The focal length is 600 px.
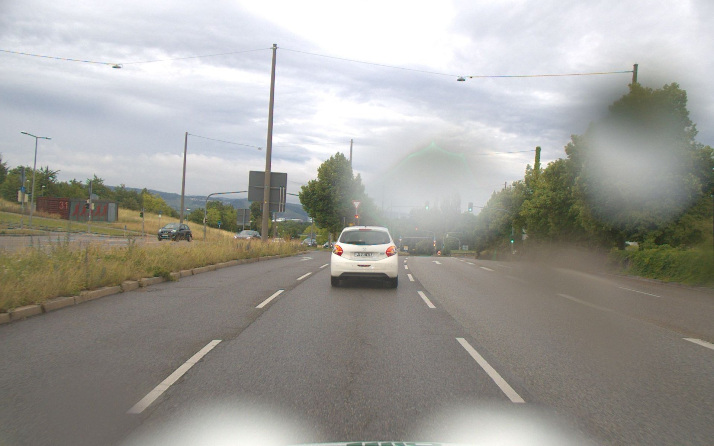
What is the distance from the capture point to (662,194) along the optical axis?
29.5 meters

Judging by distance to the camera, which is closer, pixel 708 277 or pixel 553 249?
pixel 708 277

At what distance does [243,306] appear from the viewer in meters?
10.7

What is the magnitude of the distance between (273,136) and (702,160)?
75.6 feet

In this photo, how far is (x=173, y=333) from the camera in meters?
7.97

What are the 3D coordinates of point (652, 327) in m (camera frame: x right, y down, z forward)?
(4.48, 1.60, 9.28)

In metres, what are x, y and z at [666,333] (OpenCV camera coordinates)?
(4.44, 1.59, 8.77)

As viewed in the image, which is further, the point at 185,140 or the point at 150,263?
the point at 185,140

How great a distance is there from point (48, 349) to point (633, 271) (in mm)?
25115

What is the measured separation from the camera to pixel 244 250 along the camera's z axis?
24288 mm

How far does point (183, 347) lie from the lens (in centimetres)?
704

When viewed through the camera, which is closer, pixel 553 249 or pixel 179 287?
pixel 179 287

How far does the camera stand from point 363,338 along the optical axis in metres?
7.92

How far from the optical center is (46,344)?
7199mm

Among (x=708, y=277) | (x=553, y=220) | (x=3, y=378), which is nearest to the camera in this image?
(x=3, y=378)

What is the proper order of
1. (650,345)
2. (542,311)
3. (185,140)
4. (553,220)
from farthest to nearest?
1. (185,140)
2. (553,220)
3. (542,311)
4. (650,345)

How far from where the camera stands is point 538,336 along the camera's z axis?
8.18 m

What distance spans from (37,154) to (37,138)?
4.60ft

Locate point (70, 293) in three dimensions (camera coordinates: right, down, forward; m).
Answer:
(-5.26, 1.27, 10.81)

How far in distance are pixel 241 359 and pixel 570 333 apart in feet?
15.3

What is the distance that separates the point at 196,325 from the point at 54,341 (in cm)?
182

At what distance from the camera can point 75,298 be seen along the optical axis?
34.9ft

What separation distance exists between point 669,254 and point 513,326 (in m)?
17.7
